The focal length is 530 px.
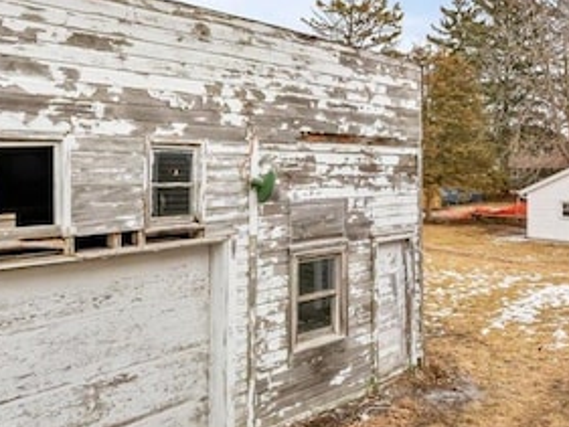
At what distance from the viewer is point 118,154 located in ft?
14.0

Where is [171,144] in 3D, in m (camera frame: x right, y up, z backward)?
(-1.00, 0.62, -4.65)

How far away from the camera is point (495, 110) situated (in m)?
30.7

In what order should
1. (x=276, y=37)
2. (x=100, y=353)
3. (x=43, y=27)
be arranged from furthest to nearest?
(x=276, y=37) → (x=100, y=353) → (x=43, y=27)

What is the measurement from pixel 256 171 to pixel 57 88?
2.07 metres

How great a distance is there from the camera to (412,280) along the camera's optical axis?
7.38 meters

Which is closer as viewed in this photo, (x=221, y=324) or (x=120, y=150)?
(x=120, y=150)

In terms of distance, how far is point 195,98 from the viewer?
188 inches

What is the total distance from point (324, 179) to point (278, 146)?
0.79 meters

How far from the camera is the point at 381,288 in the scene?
6940 millimetres

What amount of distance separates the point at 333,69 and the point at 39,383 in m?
4.26

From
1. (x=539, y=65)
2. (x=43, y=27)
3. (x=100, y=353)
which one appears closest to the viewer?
(x=43, y=27)

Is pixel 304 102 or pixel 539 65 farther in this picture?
pixel 539 65

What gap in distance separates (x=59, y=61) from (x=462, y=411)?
5.75 m

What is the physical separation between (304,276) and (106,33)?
3.29m

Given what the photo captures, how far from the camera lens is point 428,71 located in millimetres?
23807

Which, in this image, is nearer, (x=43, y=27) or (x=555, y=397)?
(x=43, y=27)

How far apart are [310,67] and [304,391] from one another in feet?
11.8

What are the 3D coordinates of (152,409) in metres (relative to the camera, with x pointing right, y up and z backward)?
(-1.21, -1.78, -4.96)

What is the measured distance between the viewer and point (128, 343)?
4733mm

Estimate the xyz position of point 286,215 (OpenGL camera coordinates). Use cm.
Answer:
(1, 0, -568)

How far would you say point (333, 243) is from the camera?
6.15 meters

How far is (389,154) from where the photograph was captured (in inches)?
270
